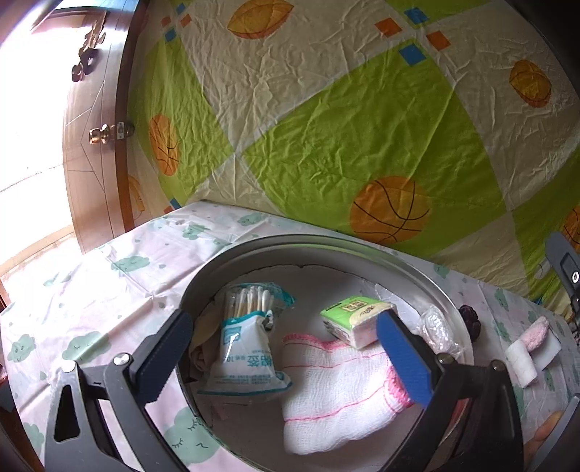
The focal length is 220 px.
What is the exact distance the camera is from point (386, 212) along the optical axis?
0.363 meters

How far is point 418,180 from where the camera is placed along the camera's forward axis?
30.9 centimetres

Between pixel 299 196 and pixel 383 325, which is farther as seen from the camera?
pixel 299 196

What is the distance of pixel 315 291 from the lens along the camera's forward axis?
276mm

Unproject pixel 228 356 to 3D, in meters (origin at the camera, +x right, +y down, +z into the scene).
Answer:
(-0.039, 0.077, 0.141)

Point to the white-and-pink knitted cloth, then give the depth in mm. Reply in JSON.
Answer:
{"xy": [337, 392], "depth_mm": 126}

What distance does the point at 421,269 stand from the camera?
0.359 m

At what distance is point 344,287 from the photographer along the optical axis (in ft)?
0.945

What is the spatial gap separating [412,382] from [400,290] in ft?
0.716

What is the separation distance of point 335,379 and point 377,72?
413 millimetres

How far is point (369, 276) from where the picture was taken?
0.287 metres

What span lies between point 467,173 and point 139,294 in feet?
1.727

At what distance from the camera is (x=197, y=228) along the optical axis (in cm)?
40.4

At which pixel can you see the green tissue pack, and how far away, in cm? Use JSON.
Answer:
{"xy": [353, 318], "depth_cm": 17.2}

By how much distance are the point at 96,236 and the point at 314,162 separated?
966mm

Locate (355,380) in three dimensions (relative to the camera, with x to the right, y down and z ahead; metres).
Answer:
(0.051, 0.093, 0.131)

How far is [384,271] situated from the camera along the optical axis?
0.271 m

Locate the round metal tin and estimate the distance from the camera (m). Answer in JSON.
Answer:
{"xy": [363, 251], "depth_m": 0.280}

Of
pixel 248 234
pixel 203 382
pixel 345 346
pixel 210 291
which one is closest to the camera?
pixel 203 382
